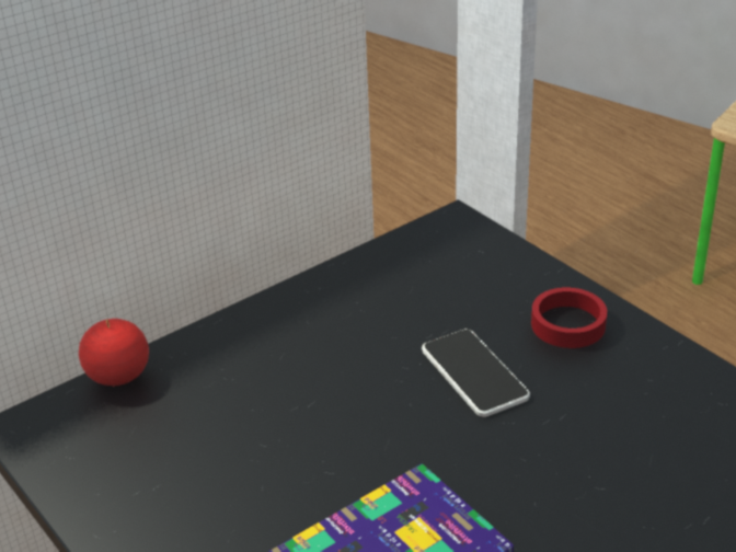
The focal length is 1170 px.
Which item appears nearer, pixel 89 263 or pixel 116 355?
pixel 116 355

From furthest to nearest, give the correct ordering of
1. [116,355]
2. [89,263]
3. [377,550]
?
1. [89,263]
2. [116,355]
3. [377,550]

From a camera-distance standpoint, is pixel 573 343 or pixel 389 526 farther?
pixel 573 343

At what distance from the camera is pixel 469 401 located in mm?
1334

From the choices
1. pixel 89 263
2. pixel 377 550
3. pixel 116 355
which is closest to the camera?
pixel 377 550

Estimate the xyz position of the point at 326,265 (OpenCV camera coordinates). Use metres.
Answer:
(-0.055, -0.014, 1.576)

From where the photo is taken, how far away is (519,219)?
2.674 m

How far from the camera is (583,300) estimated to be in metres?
1.468

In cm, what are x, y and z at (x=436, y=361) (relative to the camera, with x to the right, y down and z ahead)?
(8.2, 10.2, 139.1)

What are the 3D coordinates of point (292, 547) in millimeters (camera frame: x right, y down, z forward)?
(-73, 263, 1138)

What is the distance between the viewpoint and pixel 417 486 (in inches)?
47.09

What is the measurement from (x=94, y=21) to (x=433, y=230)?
0.528 m

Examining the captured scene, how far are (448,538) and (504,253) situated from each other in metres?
0.540

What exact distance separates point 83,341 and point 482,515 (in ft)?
1.652

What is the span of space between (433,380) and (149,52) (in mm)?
572

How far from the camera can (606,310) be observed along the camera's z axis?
143.4 cm

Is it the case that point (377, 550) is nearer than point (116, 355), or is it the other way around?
point (377, 550)

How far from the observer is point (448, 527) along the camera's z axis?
115.0 cm

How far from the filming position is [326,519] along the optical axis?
3.822ft

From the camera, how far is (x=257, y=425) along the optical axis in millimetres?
1325

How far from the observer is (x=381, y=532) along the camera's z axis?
1.148 m

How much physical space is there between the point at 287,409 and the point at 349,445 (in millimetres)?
96

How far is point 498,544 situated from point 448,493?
0.273 ft
